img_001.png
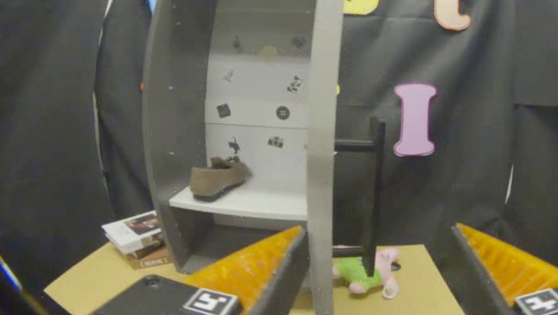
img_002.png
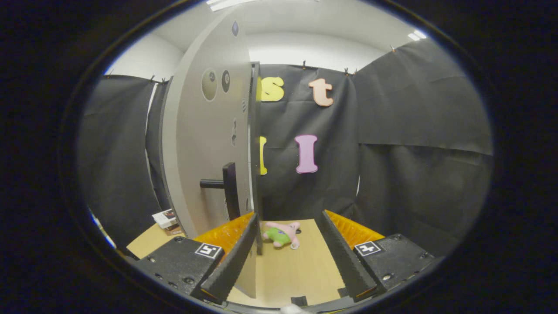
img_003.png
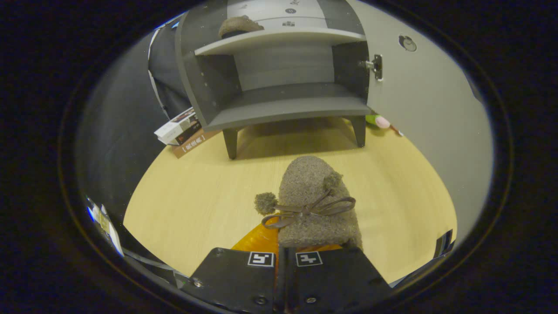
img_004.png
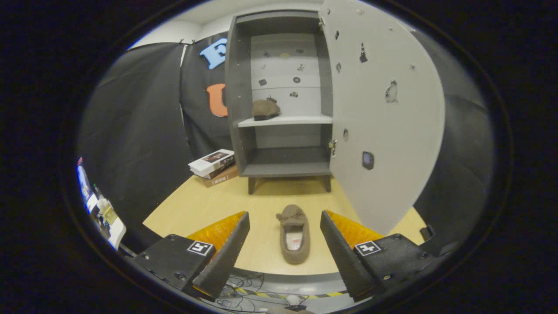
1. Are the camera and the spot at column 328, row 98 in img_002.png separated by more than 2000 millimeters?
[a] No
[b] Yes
a
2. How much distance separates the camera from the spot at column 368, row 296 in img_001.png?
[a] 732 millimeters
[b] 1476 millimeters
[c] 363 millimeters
a
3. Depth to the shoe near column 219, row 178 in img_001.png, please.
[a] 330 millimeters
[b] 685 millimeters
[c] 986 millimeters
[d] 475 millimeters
b
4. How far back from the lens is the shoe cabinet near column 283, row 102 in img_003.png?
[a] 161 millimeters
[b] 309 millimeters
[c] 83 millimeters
b
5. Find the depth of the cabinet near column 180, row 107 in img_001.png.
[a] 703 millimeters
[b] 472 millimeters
a
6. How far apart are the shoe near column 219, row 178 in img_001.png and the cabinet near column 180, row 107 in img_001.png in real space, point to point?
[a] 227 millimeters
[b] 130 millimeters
a
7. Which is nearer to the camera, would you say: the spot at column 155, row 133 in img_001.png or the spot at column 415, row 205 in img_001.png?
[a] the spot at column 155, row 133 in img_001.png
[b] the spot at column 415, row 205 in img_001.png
a
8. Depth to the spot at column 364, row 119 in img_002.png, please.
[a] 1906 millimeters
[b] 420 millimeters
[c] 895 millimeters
c
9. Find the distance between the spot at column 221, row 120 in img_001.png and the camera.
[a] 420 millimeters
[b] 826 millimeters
b
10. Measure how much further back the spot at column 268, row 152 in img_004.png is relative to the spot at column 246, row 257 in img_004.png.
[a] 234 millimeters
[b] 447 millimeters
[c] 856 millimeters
b
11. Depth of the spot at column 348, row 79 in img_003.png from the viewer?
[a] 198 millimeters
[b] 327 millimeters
b
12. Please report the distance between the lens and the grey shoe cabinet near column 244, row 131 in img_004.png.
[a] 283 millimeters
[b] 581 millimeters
b
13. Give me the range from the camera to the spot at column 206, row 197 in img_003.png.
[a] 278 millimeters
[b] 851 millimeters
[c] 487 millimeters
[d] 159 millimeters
a
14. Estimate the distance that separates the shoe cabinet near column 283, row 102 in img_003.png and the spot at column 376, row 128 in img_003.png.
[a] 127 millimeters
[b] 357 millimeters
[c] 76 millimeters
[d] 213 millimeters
b
